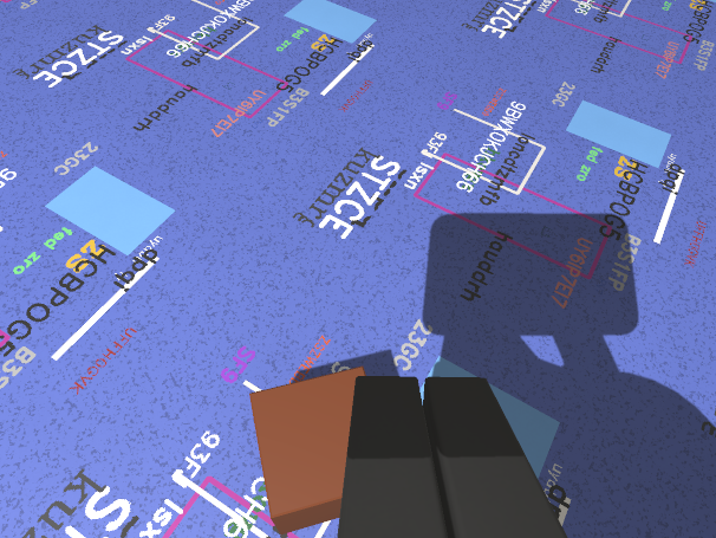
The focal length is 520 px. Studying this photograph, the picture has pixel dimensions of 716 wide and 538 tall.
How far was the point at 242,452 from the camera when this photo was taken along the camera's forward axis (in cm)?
17.0

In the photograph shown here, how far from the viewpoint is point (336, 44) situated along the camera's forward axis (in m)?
0.293

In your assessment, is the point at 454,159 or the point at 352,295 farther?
the point at 454,159

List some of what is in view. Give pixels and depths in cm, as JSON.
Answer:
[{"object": "block", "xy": [305, 447], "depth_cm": 13.9}]

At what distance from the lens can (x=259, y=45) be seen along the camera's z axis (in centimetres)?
28.9

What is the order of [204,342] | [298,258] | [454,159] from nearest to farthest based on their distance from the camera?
[204,342]
[298,258]
[454,159]

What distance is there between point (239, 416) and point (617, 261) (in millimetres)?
163

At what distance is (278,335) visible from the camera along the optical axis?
0.634ft

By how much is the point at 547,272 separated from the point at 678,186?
3.47 inches

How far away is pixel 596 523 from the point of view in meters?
0.163

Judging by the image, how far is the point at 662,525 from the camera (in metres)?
0.163

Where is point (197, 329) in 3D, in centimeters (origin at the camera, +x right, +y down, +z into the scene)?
(-5.9, 2.2, 19.3)

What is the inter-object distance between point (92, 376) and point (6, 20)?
0.229 meters

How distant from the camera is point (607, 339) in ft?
0.651

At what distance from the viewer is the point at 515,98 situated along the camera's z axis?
27.4 cm

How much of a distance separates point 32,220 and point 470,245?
18.2 cm

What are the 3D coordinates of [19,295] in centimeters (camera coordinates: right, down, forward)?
(-12.7, 1.0, 19.7)

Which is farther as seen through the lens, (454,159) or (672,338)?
(454,159)
